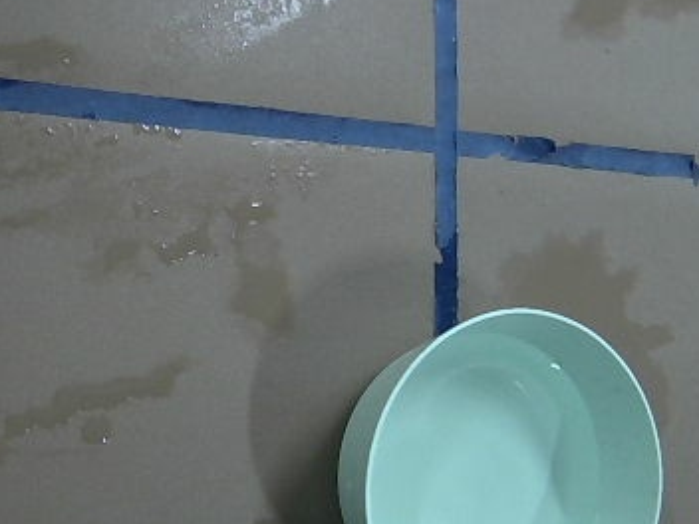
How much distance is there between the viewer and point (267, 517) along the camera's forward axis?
12.35 inches

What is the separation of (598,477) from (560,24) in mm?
180

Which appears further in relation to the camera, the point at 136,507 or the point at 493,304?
the point at 493,304

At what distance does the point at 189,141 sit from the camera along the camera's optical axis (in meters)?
0.31

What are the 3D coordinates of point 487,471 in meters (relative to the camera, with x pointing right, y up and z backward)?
(0.051, -0.078, -0.345)

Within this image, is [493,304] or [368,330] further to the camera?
[493,304]

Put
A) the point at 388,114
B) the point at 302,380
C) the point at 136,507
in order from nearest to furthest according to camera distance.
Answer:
the point at 136,507 < the point at 302,380 < the point at 388,114

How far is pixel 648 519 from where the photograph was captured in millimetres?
337

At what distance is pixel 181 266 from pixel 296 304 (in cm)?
4.4

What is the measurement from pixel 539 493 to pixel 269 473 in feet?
0.35

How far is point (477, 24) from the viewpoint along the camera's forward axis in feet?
1.21

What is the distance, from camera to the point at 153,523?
0.30 meters

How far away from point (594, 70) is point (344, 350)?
161 millimetres

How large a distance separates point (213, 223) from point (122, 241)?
32 millimetres

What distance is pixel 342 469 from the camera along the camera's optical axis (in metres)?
0.32

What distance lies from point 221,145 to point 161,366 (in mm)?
78

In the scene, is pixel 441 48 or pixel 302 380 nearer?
pixel 302 380

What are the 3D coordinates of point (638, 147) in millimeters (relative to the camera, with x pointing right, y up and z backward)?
(120, 47, -400)

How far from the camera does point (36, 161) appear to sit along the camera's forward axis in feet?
0.95

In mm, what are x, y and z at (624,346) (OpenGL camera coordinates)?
(113, -35, -389)

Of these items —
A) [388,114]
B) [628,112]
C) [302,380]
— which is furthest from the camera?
[628,112]

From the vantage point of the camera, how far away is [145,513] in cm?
29.5

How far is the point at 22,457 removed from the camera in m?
0.28
